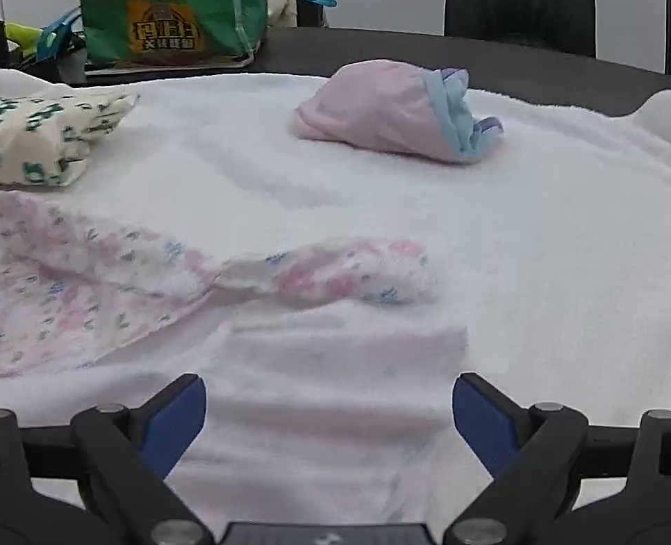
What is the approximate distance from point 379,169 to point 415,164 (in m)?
0.028

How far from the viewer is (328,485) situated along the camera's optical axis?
155 millimetres

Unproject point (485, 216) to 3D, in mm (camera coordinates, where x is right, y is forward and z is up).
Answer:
(92, 307, 34)

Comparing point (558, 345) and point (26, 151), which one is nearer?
point (558, 345)

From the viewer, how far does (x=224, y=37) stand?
2.100 feet

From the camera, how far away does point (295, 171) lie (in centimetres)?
36.9

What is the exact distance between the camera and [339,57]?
65.2cm

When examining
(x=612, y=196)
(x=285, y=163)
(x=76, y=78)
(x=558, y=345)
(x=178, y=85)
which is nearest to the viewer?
(x=558, y=345)

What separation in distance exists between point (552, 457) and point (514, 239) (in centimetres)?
22.6

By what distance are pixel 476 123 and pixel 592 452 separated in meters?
0.327

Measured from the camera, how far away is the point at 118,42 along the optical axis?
633 mm

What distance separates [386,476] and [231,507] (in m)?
0.050

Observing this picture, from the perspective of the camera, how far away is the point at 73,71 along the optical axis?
708mm

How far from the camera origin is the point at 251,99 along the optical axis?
506mm

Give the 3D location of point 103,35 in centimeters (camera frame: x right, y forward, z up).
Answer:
(-32.9, 63.0, 33.6)

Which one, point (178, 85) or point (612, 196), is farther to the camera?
point (178, 85)

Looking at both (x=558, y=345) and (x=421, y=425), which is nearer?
(x=421, y=425)

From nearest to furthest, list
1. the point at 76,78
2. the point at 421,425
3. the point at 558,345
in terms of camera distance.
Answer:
1. the point at 421,425
2. the point at 558,345
3. the point at 76,78

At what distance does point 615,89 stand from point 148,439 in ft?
2.082

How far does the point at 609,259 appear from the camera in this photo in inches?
10.25

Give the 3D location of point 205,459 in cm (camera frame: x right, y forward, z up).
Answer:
(-4.2, 15.9, -6.2)

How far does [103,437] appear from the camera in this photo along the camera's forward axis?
0.079 meters

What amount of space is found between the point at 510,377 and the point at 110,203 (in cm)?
29.5
